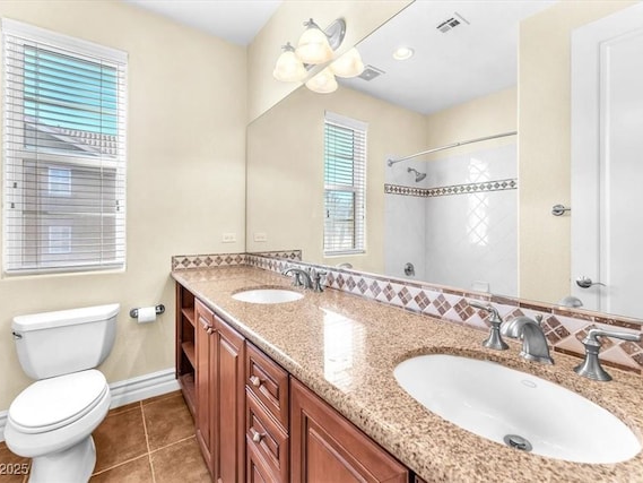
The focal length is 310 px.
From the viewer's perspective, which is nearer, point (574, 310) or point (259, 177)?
point (574, 310)

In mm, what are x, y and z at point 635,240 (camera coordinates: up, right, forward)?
(3, 720, 688)

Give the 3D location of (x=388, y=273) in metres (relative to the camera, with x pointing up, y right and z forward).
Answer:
(-0.14, 0.29, 1.31)

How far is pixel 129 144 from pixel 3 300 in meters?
1.12

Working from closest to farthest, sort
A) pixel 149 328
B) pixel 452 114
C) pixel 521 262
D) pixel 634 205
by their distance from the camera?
pixel 634 205, pixel 521 262, pixel 452 114, pixel 149 328

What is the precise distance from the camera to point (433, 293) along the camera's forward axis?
1.11 meters

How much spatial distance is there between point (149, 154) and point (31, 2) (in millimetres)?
960

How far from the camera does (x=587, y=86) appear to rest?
0.75 m

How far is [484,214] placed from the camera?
37.6 inches

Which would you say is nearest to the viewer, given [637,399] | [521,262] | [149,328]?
[637,399]

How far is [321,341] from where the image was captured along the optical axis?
89cm

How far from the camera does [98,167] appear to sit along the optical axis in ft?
6.47

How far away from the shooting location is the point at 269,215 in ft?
7.39

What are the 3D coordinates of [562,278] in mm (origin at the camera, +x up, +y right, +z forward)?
(-99, 641, 803)

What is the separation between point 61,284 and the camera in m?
1.85

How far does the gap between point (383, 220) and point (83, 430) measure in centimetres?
158

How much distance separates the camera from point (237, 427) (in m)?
1.10

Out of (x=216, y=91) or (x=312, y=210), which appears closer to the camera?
(x=312, y=210)

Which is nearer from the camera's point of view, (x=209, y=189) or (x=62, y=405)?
(x=62, y=405)

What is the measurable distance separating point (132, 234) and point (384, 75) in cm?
182

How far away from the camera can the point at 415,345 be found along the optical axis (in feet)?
2.73

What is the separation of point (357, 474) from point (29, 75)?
253cm

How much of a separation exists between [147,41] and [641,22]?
2532 mm
